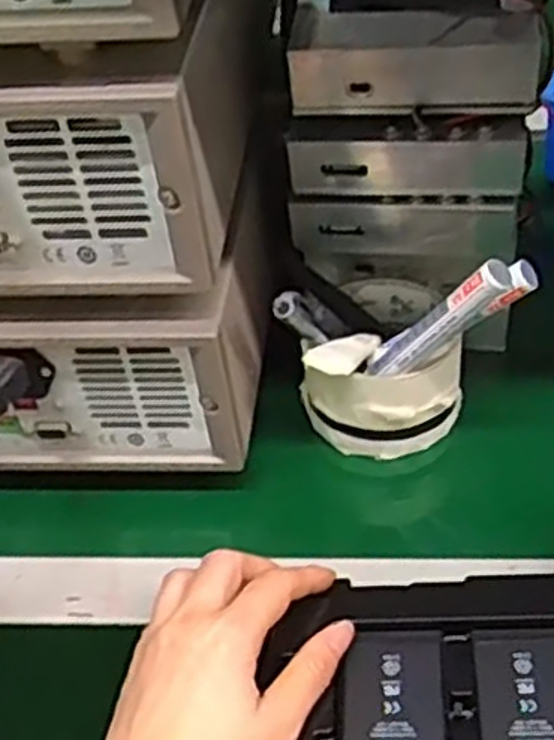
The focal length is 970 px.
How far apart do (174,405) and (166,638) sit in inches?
5.21

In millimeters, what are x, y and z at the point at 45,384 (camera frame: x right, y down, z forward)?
(-108, 8, 470)

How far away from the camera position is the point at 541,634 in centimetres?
40.6

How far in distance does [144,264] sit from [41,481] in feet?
0.48

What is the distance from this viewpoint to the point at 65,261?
1.420ft

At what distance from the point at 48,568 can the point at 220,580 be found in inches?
4.40

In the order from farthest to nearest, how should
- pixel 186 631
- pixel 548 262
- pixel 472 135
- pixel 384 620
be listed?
pixel 548 262 → pixel 472 135 → pixel 384 620 → pixel 186 631

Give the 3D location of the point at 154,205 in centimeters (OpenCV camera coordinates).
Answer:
(-4.8, -6.3, 41.0)

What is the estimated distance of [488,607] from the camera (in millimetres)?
421

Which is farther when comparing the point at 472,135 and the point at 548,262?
the point at 548,262

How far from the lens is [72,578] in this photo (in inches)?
18.51

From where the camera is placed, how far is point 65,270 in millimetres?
435

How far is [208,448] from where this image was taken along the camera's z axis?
1.601 ft

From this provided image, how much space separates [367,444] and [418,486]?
0.06 metres

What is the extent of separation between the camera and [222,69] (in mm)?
466

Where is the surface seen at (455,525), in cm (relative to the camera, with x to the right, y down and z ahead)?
(11.2, 9.7, 59.5)

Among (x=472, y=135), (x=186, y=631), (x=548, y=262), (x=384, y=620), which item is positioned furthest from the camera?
(x=548, y=262)

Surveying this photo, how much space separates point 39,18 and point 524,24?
0.23 meters

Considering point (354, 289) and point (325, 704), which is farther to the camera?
point (354, 289)

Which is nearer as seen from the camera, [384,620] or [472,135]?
[384,620]

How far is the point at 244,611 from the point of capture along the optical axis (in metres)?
0.38

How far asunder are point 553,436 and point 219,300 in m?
0.30

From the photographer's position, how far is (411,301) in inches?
21.30
